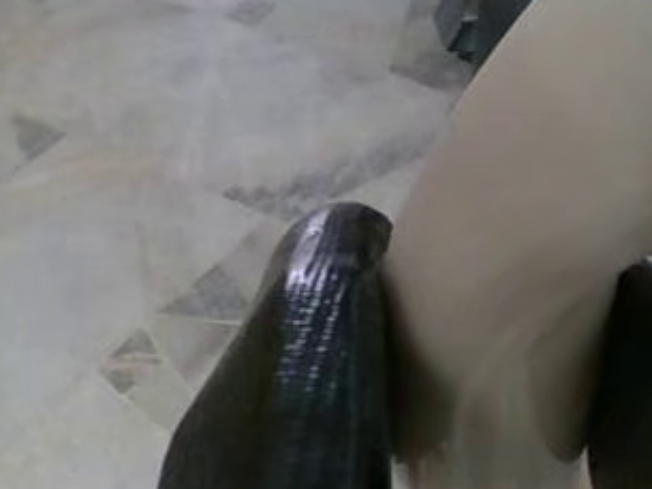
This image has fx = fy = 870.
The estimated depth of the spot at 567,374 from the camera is 73 mm.
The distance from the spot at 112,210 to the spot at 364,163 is 319 mm.
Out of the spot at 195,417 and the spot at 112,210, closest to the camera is the spot at 195,417.
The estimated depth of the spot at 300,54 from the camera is 1250 mm.
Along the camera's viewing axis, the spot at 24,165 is 1126 mm out.
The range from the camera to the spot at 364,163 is 1103 mm.
